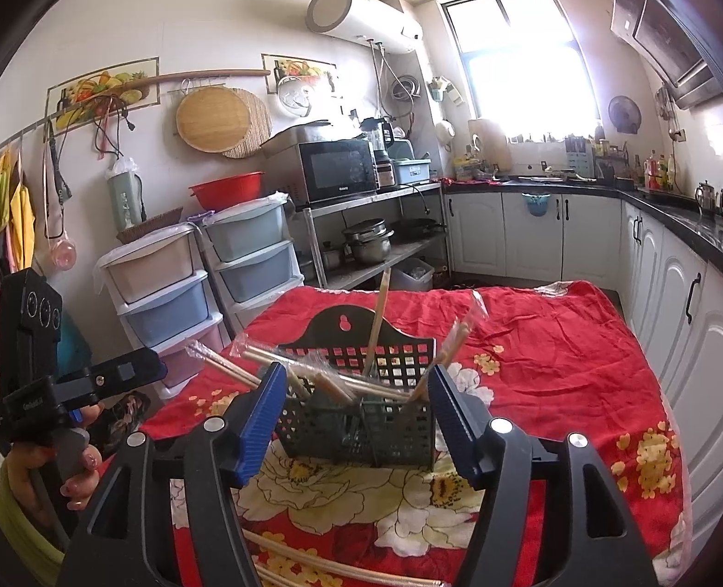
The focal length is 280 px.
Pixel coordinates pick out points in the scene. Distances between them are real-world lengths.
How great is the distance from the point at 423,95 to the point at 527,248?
1.433m

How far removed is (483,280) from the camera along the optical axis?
6.378ft

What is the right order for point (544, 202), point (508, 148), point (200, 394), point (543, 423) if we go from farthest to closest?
point (508, 148)
point (544, 202)
point (200, 394)
point (543, 423)

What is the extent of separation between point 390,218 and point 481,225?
68.5cm

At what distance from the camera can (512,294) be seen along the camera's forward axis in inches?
21.46

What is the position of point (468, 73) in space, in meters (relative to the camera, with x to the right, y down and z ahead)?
(0.952, -1.951, 1.808)

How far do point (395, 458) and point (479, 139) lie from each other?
2256 millimetres

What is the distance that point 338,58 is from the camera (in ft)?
4.836

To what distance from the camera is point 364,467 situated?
0.262 meters

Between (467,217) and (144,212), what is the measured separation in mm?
1890

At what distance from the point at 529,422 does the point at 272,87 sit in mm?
1734

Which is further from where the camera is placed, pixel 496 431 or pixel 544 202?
pixel 544 202

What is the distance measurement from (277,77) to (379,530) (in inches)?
71.88

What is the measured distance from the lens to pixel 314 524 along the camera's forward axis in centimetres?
20.3

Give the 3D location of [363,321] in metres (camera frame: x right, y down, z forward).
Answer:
(0.002, 0.028, 0.278)

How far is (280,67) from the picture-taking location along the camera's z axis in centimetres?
120.1

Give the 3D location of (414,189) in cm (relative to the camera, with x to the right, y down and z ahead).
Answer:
(31.2, -61.3, 156.9)

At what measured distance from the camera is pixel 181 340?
2.588 feet

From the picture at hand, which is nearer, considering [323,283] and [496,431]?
[496,431]

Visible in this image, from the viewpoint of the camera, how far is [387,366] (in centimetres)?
28.9

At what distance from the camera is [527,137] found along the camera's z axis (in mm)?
1733

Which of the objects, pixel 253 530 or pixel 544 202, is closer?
pixel 253 530

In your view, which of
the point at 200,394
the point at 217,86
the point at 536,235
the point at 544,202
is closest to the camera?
the point at 200,394
